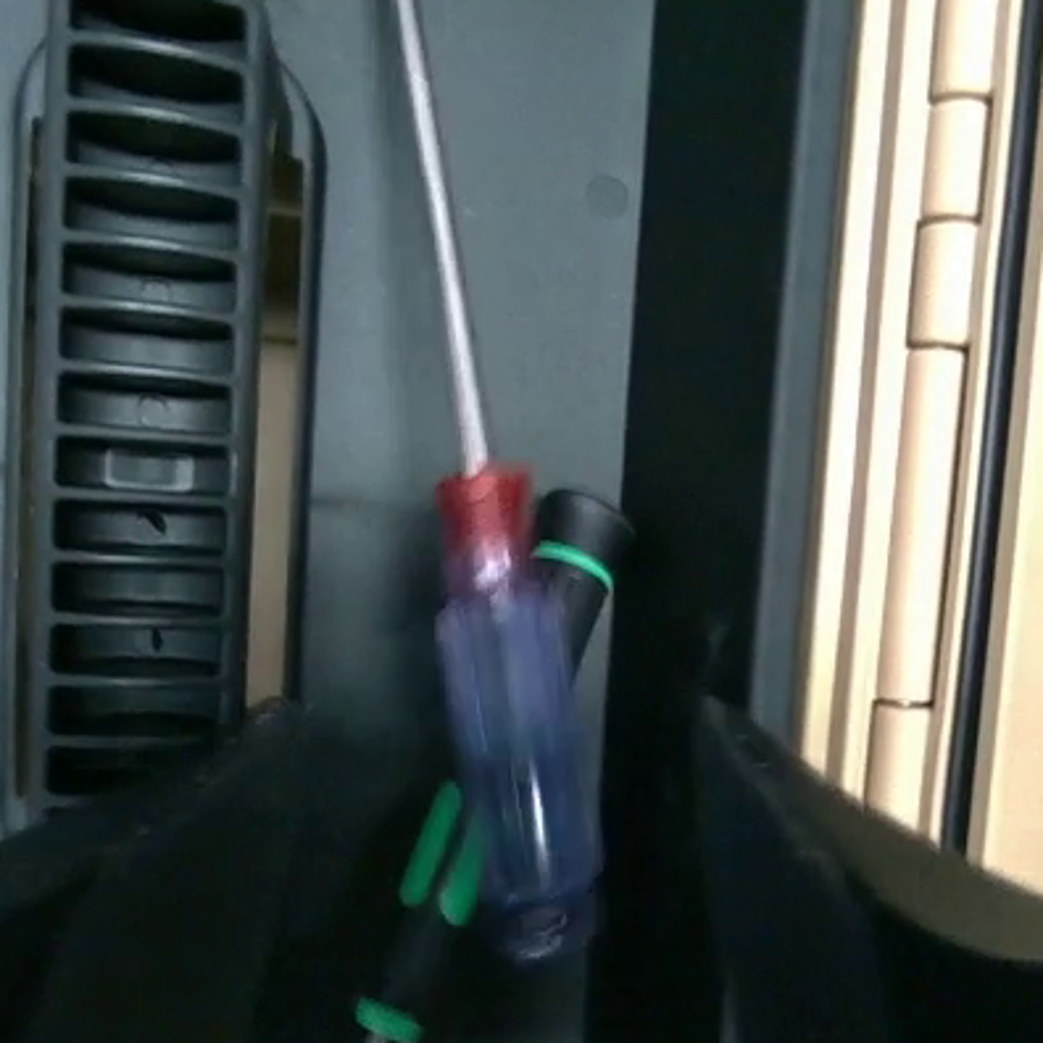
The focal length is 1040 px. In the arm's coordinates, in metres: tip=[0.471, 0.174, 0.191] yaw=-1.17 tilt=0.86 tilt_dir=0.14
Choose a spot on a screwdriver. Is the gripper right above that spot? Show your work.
Screwdriver: pixel (520, 730)
Going straight down, the gripper lands at: (489, 722)
Error right in the image ~ 0.005 m
Error up in the image ~ -0.001 m
Image right, in the arm's axes = (cos(yaw), sin(yaw)) = (cos(-1.17), sin(-1.17)) = (0.390, -0.921)
Image up, in the arm's axes = (-sin(yaw), cos(yaw)) = (0.921, 0.390)
Move = error right * image right + error up * image up = 0.005 * (0.390, -0.921) + (-0.001) * (0.921, 0.390) = (0.001, -0.005) m
Target = tip + move = (0.471, 0.174) + (0.001, -0.005) = (0.472, 0.169) m
Length of the move = sqrt(0.001**2 + (-0.005)**2) = 0.005 m
Lined up (within 0.02 m)? 0.005 < 0.02, so yes
